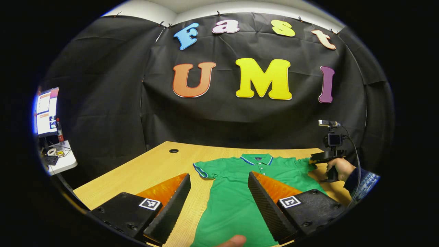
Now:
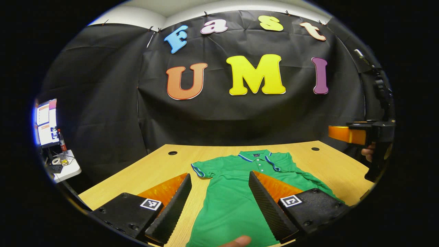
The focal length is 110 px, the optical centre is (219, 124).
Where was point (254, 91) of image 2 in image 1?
[261, 95]
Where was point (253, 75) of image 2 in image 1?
[261, 79]
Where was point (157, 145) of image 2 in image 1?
[157, 142]
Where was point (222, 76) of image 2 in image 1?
[230, 77]
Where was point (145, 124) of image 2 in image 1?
[146, 119]
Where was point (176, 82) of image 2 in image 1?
[183, 79]
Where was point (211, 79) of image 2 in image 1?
[219, 79]
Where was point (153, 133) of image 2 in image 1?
[154, 129]
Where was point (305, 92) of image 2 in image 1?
[310, 99]
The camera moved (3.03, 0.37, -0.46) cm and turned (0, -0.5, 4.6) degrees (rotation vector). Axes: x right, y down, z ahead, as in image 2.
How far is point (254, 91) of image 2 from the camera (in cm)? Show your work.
Match in image 1: (261, 95)
Lens distortion: too large to triangulate
Depth by eye ≈ 64.3 cm
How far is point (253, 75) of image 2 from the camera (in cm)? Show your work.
Match in image 1: (261, 79)
Lens distortion: too large to triangulate
Depth by eye ≈ 62.5 cm
